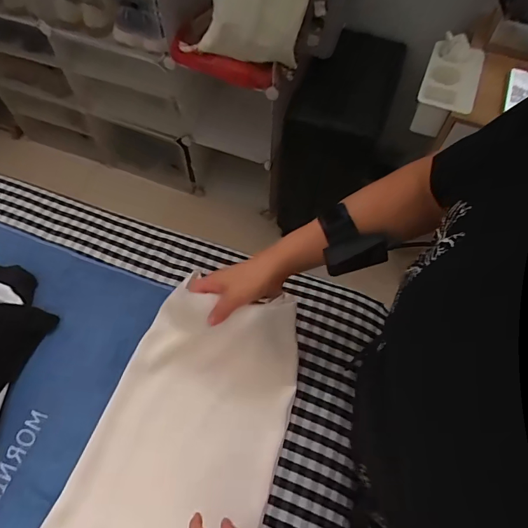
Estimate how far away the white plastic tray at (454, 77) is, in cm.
92.8
